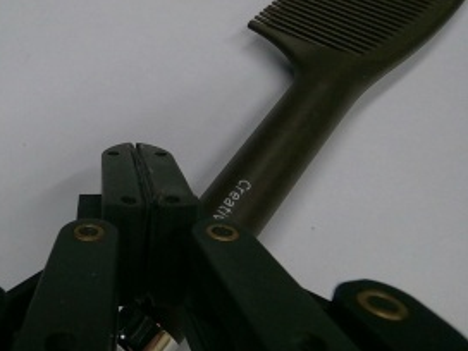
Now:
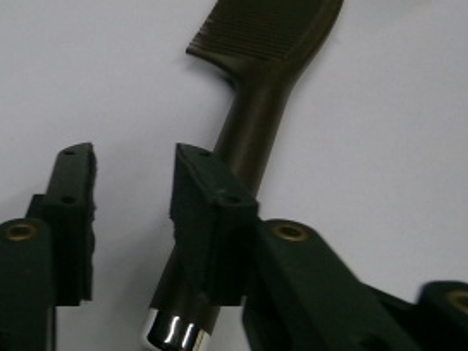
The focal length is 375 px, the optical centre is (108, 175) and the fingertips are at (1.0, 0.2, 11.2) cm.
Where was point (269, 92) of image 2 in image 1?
[330, 90]
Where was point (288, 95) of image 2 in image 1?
[358, 95]
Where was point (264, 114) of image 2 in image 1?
[314, 114]
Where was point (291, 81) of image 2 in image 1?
[368, 80]
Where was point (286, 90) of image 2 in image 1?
[356, 89]
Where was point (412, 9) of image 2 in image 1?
out of view
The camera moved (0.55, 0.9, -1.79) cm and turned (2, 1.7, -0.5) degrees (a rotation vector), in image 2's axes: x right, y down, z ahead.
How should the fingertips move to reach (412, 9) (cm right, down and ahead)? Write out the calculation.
Same point in image 1: out of view, so can't triangulate
Estimated depth: about 16.5 cm
Right of the camera: about 13.5 cm
Down from the camera: about -7.4 cm
From the fingertips = (right, down, depth) - fingertips = (13.5, -7.4, 16.5) - (1.0, 0.2, 11.2) = (12.5, -7.6, 5.3) cm
Between the fingers? no
